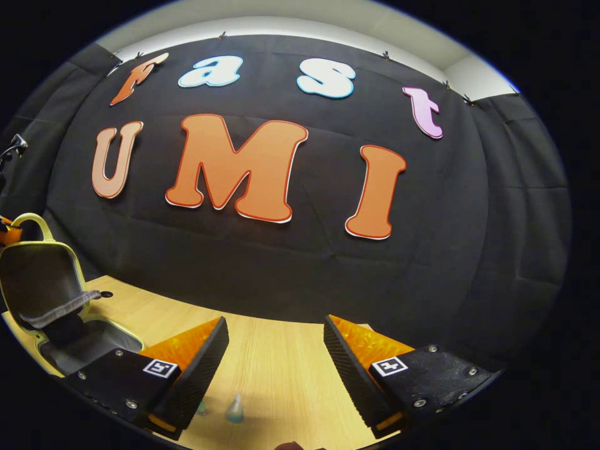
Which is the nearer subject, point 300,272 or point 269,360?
point 269,360

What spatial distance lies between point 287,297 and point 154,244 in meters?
0.43

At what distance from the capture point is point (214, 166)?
17.67 inches

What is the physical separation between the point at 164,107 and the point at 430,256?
100.3 centimetres

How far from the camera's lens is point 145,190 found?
1.425ft

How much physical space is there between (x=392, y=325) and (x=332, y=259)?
41.2 cm

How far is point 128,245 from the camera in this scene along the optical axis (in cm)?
45.5

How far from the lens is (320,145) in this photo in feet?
1.58

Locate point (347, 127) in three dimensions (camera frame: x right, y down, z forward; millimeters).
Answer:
(141, -303, 486)

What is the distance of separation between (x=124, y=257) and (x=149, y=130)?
18.66 inches

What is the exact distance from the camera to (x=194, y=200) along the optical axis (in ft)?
1.49

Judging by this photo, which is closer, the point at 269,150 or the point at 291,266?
the point at 269,150

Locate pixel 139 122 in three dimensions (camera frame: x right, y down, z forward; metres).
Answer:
(-0.484, -0.381, 0.397)

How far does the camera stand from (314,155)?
482 millimetres

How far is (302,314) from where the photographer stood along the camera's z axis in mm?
560

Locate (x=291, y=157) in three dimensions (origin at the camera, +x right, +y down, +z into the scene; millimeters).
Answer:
(-17, -189, 471)

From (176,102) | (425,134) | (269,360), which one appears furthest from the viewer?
(425,134)

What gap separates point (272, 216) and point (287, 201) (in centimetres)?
5.4

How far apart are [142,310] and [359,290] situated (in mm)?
656

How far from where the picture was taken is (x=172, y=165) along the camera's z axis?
436 mm

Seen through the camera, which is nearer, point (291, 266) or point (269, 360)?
point (269, 360)

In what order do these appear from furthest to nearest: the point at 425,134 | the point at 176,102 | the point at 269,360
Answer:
the point at 425,134 → the point at 176,102 → the point at 269,360

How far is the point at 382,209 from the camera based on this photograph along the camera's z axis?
52.0 cm
